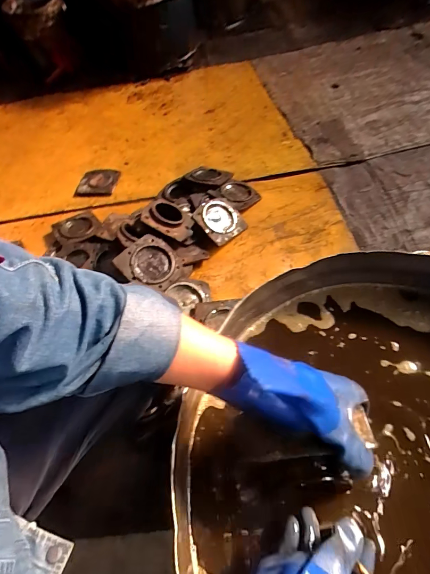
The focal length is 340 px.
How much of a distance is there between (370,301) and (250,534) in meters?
0.381

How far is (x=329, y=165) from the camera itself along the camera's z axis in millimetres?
1354

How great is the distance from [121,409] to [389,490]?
0.345 metres

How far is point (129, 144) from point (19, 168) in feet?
2.038

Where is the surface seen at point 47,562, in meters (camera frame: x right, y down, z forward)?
(-0.179, 0.291, 0.402)

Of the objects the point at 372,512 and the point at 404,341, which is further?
the point at 404,341

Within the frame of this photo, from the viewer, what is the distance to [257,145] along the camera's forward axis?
5.144 feet

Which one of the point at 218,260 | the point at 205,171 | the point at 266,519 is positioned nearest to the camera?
the point at 266,519

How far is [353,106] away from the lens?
69.32 inches

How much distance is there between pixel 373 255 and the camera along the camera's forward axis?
53.6 cm

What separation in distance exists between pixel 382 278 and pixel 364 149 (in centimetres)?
105.1

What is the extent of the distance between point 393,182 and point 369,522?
1.171 metres

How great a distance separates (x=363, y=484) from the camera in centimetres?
44.8

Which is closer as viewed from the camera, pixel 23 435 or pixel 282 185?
pixel 23 435

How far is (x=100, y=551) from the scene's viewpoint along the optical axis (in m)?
0.704

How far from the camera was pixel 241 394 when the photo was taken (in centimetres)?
36.2

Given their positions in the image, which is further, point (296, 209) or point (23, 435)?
point (296, 209)

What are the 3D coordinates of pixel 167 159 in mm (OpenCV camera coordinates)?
(-220, -595, 1554)

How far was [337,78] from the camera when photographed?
200.1 centimetres

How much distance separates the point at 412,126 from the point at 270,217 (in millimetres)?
876

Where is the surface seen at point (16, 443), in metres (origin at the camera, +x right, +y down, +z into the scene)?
(-0.216, 0.168, 0.397)

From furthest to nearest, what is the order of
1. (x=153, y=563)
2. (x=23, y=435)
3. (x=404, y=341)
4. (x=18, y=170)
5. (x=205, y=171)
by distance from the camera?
(x=18, y=170)
(x=205, y=171)
(x=153, y=563)
(x=404, y=341)
(x=23, y=435)

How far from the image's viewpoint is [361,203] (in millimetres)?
1196
